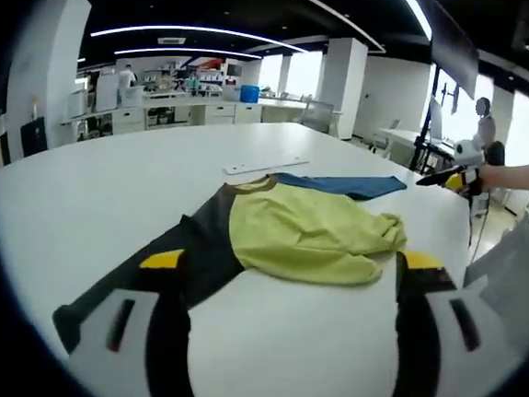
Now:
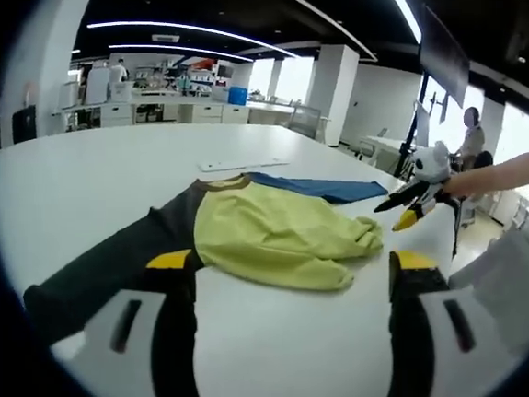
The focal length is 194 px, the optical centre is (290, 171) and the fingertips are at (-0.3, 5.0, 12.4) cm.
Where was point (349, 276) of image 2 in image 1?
[378, 269]
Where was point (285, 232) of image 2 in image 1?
[317, 231]
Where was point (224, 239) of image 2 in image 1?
[261, 242]
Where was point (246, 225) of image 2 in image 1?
[279, 226]
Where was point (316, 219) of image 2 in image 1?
[344, 217]
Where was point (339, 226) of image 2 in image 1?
[365, 222]
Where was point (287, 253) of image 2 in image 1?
[321, 251]
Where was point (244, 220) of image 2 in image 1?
[276, 222]
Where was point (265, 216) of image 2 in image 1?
[296, 216]
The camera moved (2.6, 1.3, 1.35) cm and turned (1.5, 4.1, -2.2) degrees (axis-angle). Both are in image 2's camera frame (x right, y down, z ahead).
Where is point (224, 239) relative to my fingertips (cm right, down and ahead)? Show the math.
Same point in image 1: (261, 242)
Lens distortion: too large to triangulate
Estimated depth ≈ 24.6 cm
Right of the camera ≈ -9.1 cm
Down from the camera ≈ 9.4 cm
Offset = (right, down, depth) - fingertips = (-9.1, 9.4, 24.6) - (-0.3, 5.0, 12.4) = (-8.8, 4.4, 12.2) cm
Between the fingers? no
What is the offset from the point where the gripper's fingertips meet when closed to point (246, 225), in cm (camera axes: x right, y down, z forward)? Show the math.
Same point in image 1: (279, 226)
Lens distortion: too large to triangulate
Estimated depth ≈ 28.8 cm
Right of the camera ≈ -6.9 cm
Down from the camera ≈ 8.3 cm
Offset = (right, down, depth) - fingertips = (-6.9, 8.3, 28.8) - (-0.3, 5.0, 12.4) = (-6.6, 3.3, 16.4) cm
Between the fingers? no
